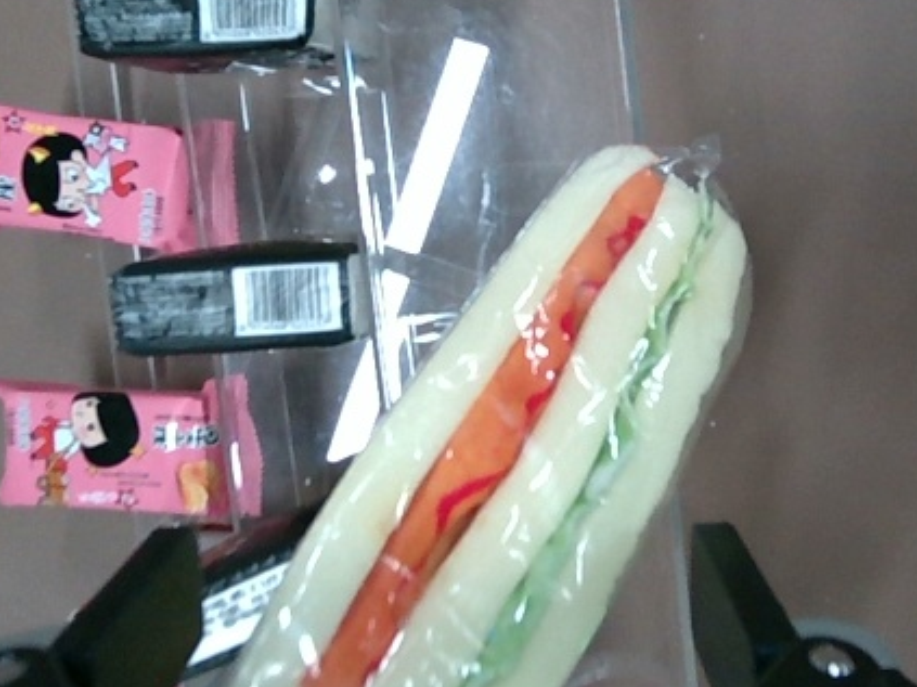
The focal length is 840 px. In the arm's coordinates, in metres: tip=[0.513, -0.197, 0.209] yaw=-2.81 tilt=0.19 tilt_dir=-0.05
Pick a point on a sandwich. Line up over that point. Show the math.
Sandwich: at (540, 441)
Spot straight below the gripper: (453, 533)
Offset right in the picture ~ 0.016 m
Offset up in the picture ~ 0.016 m
Picture right, in the arm's axes = (cos(yaw), sin(yaw)) = (cos(-2.81), sin(-2.81)) = (-0.946, -0.326)
Picture up, in the arm's axes = (-sin(yaw), cos(yaw)) = (0.326, -0.946)
Move = offset right * picture right + offset up * picture up = 0.016 * (-0.946, -0.326) + 0.016 * (0.326, -0.946) = (-0.010, -0.020) m
Goal = tip + move = (0.513, -0.197) + (-0.010, -0.020) = (0.503, -0.217) m
Length of the move = sqrt((-0.010)**2 + (-0.020)**2) = 0.022 m
Lined up before the move (within 0.02 m)? 0.022 >= 0.02, so no
